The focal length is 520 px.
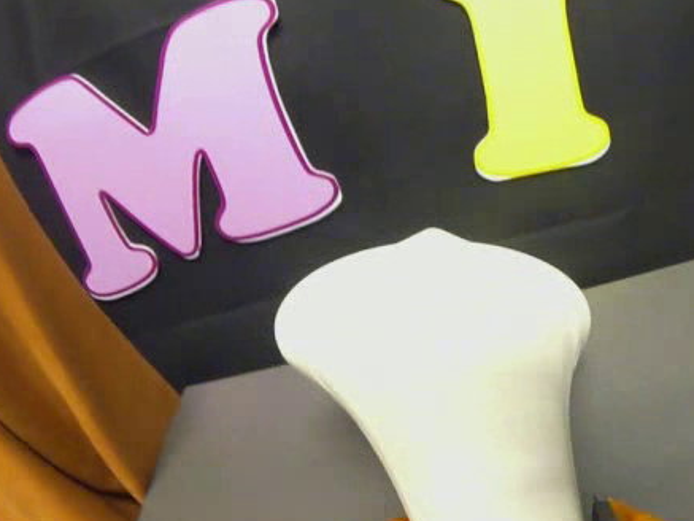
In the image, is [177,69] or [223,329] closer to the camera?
[177,69]

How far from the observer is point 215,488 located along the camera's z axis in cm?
23.9

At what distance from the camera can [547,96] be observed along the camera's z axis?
1.862ft

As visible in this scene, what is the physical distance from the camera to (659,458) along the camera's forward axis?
0.155 metres

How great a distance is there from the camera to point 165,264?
2.212 ft

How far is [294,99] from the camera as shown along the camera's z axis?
0.575 meters

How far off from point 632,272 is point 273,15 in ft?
2.107

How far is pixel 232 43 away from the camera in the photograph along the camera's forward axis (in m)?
0.538

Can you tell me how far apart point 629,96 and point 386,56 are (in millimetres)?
311

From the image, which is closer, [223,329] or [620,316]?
[620,316]

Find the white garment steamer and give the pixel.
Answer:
(464, 405)

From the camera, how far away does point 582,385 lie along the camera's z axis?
0.205m

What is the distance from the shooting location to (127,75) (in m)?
0.552

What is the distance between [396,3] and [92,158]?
16.35 inches

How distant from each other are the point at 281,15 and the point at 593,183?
464 mm

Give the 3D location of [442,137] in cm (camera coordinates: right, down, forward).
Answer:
(10.6, -16.9, 59.9)

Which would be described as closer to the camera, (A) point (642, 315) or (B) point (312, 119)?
(A) point (642, 315)

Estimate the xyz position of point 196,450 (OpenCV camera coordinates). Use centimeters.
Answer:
(-9.4, 11.7, 27.2)
